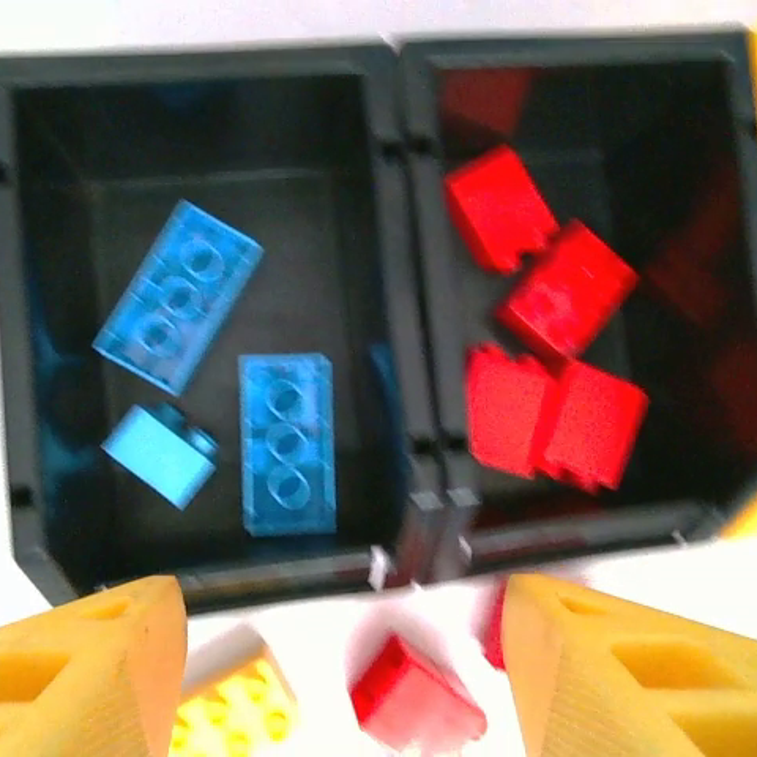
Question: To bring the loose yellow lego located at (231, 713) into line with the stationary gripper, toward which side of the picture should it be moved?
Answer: right

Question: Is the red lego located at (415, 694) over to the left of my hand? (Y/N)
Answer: N

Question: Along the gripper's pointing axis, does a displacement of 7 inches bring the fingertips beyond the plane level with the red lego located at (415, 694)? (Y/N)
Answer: Y

